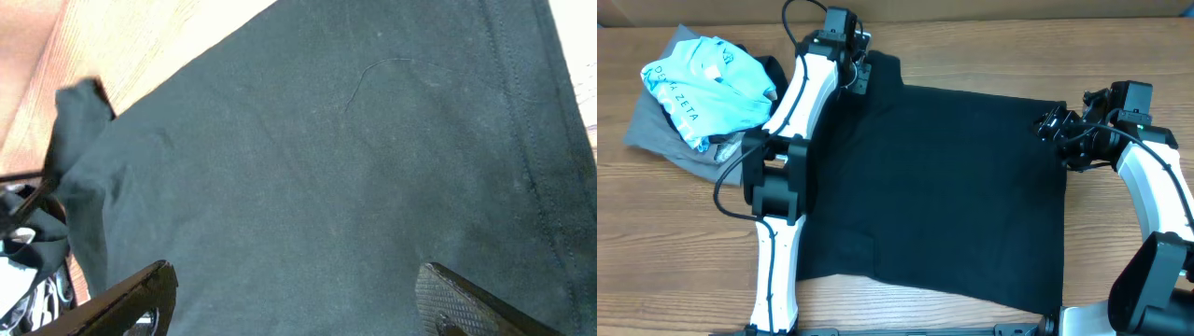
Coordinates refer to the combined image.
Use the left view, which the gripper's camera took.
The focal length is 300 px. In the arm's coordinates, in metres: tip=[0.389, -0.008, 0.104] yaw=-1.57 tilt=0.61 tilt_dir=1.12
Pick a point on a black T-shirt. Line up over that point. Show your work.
Black T-shirt: at (354, 159)
Where the gripper would land: (394, 196)
Error right in the image ≈ -0.027 m
Error up in the image ≈ 0.020 m
Image right, in the arm's axes = (cos(yaw), sin(yaw)) = (cos(-1.57), sin(-1.57)) = (0.001, -1.000)
Image up, in the arm's axes = (-sin(yaw), cos(yaw)) = (1.000, 0.001)
Move = error right × image right + error up × image up = -0.027 × (0.001, -1.000) + 0.020 × (1.000, 0.001) = (0.020, 0.027) m
Target = tip + move = (0.389, -0.008) + (0.020, 0.027) = (0.409, 0.019) m
Distance to move = √(0.020² + 0.027²) = 0.034 m
Lined up before the move (within 0.02 m)? 0.034 ≥ 0.02, so no
